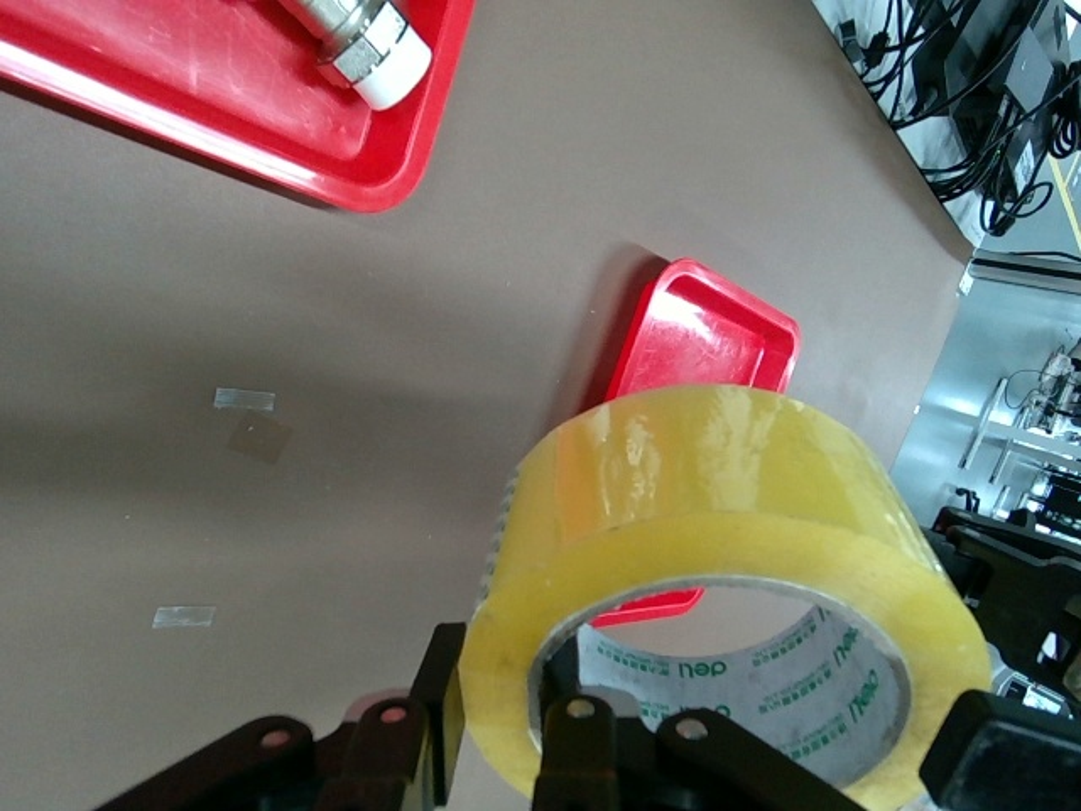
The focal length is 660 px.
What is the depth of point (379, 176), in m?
0.35
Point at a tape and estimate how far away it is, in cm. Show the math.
Position in the image: (696, 485)
Edge pixels: (484, 583), (963, 606)
Apparent size = √((963 - 484)² + (606 - 583)²) = 480 px
True size ≈ 8.7 cm
Depth = focal length × true size / apparent size = 660 × 8.7 / 480 = 12.0 cm
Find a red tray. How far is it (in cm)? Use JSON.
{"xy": [215, 76], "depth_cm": 30.3}
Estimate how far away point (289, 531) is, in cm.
40.6
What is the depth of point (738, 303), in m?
0.61
